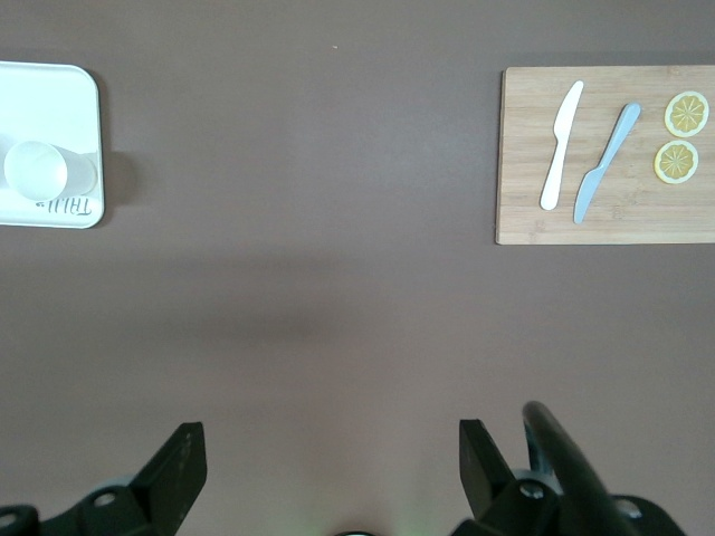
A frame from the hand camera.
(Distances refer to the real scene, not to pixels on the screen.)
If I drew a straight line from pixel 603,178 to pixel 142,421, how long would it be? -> roughly 31 inches
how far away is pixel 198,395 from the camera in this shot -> roughly 26 inches
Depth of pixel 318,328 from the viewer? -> roughly 25 inches
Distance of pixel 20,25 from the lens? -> roughly 23 inches
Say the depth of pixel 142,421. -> roughly 26 inches
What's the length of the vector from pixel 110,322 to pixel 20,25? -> roughly 16 inches
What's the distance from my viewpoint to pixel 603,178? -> roughly 23 inches
